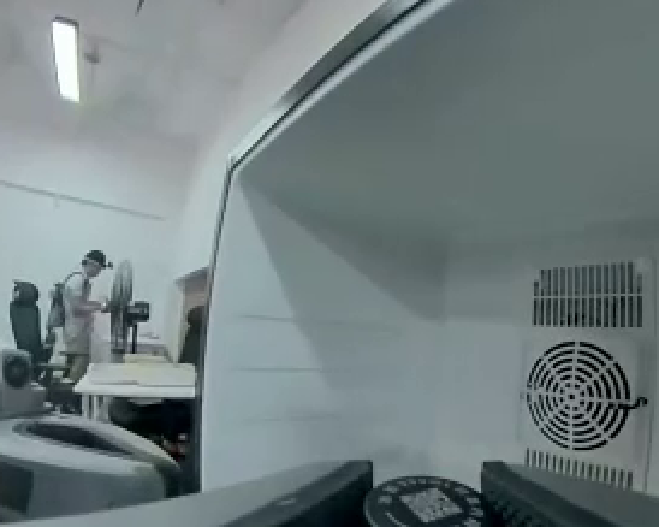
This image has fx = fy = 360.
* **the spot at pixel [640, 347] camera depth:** 0.18 metres
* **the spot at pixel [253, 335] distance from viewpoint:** 0.29 metres
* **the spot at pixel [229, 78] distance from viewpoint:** 3.34 metres
